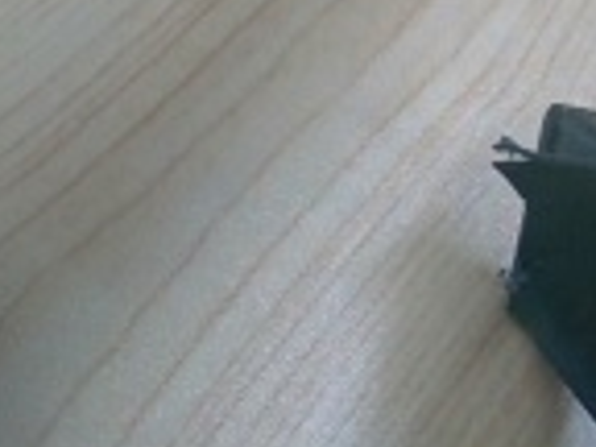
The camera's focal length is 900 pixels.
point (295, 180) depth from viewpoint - 0.111 metres
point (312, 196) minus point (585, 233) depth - 0.020 metres
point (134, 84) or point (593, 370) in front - Point (593, 370)
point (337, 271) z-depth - 0.108 metres
